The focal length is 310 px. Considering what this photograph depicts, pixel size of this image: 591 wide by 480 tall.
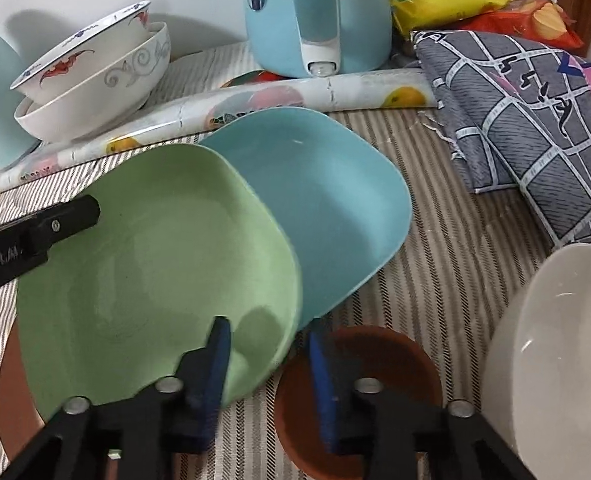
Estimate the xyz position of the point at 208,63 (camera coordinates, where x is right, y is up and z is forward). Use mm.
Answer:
(-98, 211, 315)

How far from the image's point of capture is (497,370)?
9.7 centimetres

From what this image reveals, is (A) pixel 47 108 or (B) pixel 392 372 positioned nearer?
(B) pixel 392 372

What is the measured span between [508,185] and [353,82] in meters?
0.14

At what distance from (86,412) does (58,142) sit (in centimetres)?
32.7

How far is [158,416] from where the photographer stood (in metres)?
0.06

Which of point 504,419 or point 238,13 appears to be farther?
point 238,13

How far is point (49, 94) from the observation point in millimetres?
194

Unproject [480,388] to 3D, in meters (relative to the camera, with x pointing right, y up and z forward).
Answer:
(0.101, -0.077, 0.130)

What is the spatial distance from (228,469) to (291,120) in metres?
0.22

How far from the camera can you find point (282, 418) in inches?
4.37

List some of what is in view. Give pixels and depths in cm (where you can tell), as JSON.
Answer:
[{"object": "brown disc", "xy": [389, 358], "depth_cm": 12.3}, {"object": "grey checked cloth", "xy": [555, 131]}, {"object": "blue plate", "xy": [329, 202], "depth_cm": 18.9}]

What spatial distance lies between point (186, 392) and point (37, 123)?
283 mm

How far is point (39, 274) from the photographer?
129 mm

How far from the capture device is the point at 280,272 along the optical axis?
11.9 cm

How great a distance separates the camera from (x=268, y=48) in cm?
24.4

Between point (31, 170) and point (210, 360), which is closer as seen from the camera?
point (210, 360)

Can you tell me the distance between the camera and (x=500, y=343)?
10.5 cm
